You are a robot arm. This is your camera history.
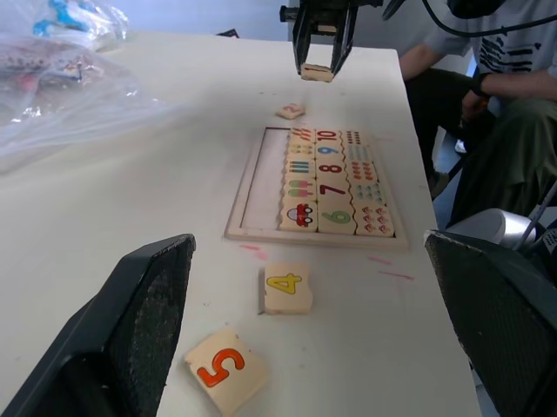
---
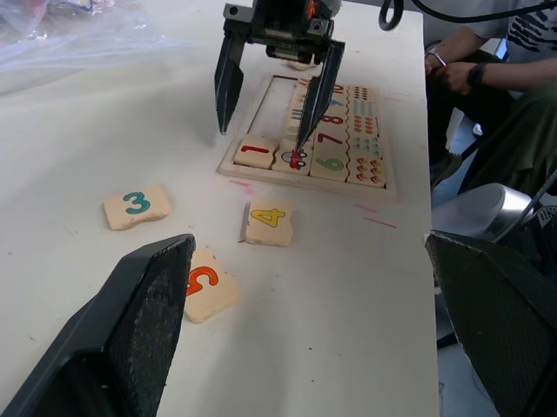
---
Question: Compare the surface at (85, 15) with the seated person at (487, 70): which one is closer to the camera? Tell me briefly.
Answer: The surface at (85, 15), by the look of it.

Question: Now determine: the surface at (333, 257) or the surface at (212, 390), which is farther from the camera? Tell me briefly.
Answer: Probably the surface at (333, 257).

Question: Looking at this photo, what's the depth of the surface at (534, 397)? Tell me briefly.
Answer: 0.061m from the camera.

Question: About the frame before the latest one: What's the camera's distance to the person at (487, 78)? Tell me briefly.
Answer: 0.884m or so.

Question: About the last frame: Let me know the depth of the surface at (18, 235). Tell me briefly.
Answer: Roughly 0.189m.

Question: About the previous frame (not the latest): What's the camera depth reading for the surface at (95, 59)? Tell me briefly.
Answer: About 0.532m.

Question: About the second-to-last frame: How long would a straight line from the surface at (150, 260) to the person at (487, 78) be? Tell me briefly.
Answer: Looks like 1.050m.

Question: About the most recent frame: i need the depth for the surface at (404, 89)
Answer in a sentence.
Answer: The depth is 0.401m.

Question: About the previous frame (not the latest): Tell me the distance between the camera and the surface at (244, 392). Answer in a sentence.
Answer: The depth is 0.159m.

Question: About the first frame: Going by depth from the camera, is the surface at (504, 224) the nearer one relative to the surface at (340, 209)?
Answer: no

